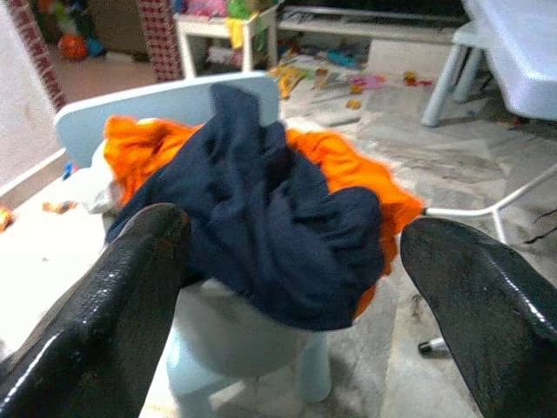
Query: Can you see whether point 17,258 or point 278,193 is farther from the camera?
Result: Point 17,258
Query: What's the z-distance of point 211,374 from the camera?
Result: 557 millimeters
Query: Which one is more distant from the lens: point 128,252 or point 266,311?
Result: Point 266,311
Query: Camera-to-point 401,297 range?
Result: 995 millimeters
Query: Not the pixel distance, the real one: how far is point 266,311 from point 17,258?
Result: 1110 millimeters
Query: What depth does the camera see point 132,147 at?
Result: 379 millimeters
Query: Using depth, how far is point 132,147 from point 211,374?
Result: 376 millimeters
